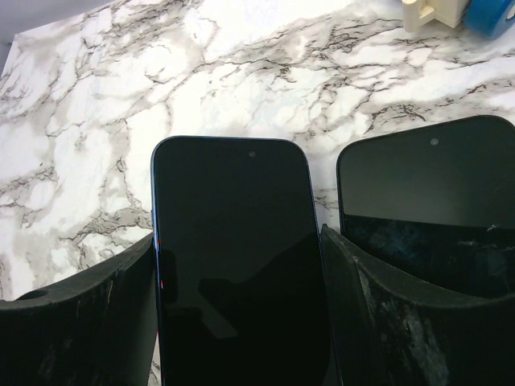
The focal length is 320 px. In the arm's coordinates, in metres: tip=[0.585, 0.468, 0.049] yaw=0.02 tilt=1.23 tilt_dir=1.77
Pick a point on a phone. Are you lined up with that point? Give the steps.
Phone: pixel (233, 209)
Going straight down, the gripper lands at: (246, 236)
Offset right in the picture ≈ 0.005 m (measured parallel to the ground, though from here the point appears left of the landing spot)
Offset up in the picture ≈ 0.007 m
Picture right, in the arm's axes = (cos(yaw), sin(yaw)) = (cos(0.02), sin(0.02)) = (1.000, 0.020)
Picture up, in the arm's axes = (-sin(yaw), cos(yaw)) = (-0.020, 1.000)
Move = offset right × picture right + offset up × picture up = 0.005 × (1.000, 0.020) + 0.007 × (-0.020, 1.000) = (0.005, 0.007) m
Goal = tip + move = (0.585, 0.468) + (0.005, 0.007) = (0.590, 0.475) m
Distance to move = √(0.005² + 0.007²) = 0.009 m
Lined up (within 0.02 m)? 0.009 < 0.02, so yes
